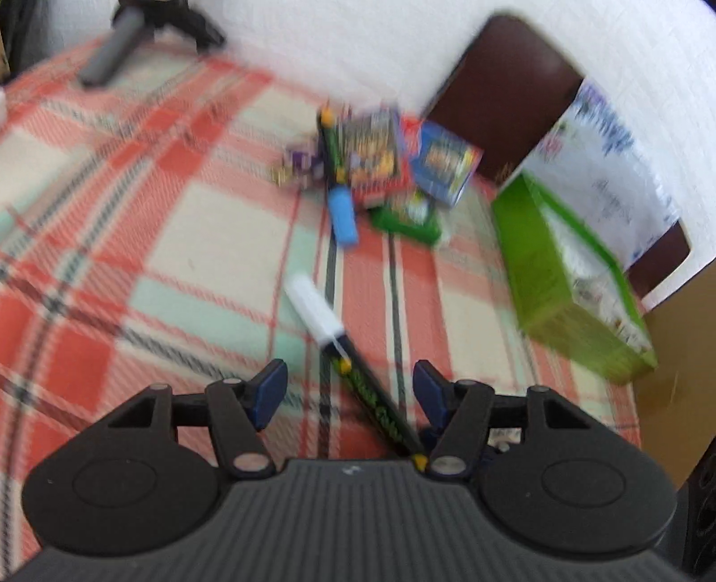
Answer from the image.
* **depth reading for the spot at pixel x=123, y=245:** 6.0 inches.
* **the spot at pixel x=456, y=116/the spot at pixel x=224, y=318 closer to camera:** The spot at pixel x=224, y=318.
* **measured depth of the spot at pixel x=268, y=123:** 11.0 inches.
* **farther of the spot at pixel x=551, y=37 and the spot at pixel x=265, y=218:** The spot at pixel x=551, y=37.
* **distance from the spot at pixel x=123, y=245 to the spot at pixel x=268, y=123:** 7.4 inches.
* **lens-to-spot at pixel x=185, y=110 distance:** 9.2 inches.
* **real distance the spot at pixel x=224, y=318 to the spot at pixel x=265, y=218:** 3.1 inches.
